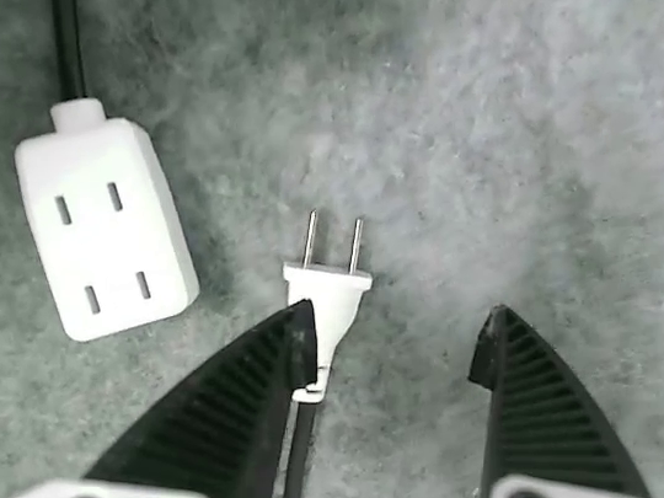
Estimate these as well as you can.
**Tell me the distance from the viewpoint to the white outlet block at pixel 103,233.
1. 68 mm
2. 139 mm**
2

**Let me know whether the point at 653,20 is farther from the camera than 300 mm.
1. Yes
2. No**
2

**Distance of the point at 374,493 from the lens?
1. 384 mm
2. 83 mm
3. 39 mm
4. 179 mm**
4

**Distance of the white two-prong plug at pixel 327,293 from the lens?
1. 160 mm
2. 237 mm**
1

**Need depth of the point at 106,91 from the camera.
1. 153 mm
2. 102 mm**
1

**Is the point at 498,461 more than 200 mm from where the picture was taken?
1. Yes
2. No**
2

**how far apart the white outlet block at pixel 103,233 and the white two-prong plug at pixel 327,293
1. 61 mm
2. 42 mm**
1

